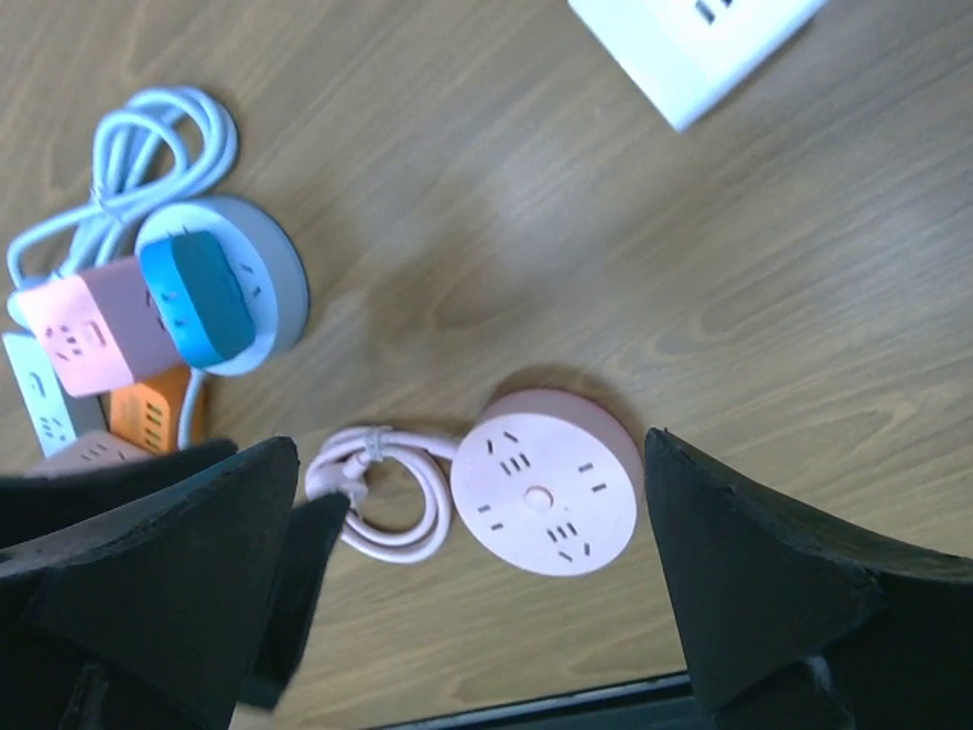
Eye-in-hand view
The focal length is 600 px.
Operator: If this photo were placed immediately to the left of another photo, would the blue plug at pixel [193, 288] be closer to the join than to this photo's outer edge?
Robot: no
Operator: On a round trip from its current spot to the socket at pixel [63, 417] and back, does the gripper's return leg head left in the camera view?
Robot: no
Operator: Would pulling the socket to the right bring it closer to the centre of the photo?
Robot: yes
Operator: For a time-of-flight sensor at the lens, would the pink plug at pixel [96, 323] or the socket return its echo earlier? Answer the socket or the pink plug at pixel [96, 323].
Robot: the pink plug
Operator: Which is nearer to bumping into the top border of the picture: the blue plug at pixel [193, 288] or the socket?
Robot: the blue plug
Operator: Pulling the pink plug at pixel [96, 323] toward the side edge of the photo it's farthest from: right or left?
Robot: right
